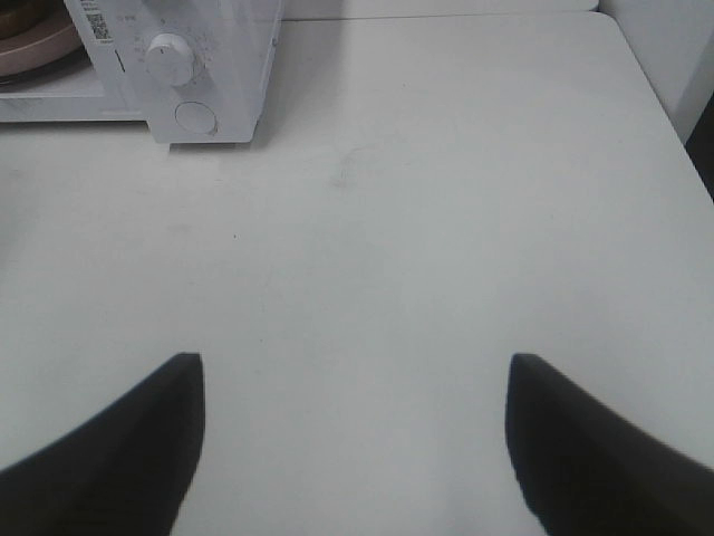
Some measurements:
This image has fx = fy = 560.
Lateral avoidance of the button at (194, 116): which direction should the gripper move?
a. left
b. right
Answer: b
If the robot moves its gripper to the left, does the gripper head toward the microwave at (180, 66)?
a. No
b. Yes
Answer: b
